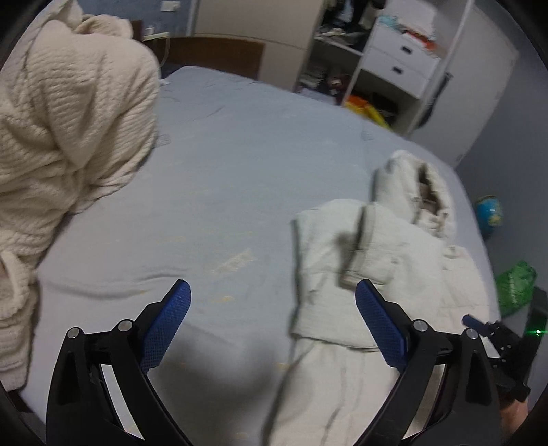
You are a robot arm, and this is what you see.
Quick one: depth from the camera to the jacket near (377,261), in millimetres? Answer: 223mm
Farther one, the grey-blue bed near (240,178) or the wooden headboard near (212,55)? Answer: the wooden headboard
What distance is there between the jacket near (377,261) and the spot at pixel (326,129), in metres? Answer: 0.56m
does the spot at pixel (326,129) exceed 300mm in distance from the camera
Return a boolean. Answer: true
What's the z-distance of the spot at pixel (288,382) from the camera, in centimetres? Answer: 20cm
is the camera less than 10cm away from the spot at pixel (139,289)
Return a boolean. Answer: false
